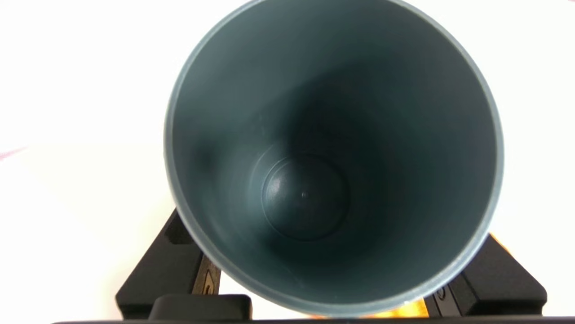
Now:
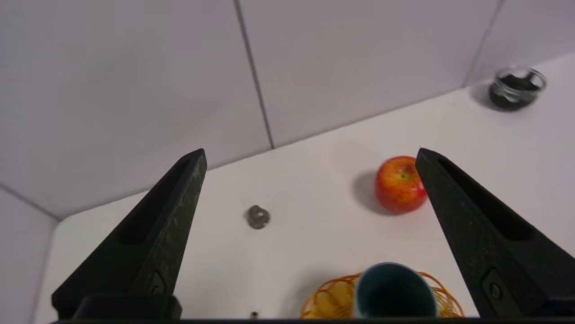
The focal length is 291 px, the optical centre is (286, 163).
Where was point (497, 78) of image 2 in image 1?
out of view
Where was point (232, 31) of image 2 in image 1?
out of view
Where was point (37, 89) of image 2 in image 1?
out of view
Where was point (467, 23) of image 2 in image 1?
out of view
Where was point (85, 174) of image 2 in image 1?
out of view
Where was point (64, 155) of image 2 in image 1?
out of view
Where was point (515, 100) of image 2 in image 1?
out of view
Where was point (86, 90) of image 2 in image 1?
out of view
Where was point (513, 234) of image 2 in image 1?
on the gripper
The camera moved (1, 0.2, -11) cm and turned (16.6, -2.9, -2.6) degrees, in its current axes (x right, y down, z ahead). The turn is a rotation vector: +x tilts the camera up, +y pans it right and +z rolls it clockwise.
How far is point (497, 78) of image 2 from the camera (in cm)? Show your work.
In image 1: out of view, so can't triangulate
Depth by eye ~ 52.9 cm
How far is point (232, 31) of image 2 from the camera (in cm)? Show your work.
In image 1: out of view, so can't triangulate
Depth by eye ~ 36.0 cm
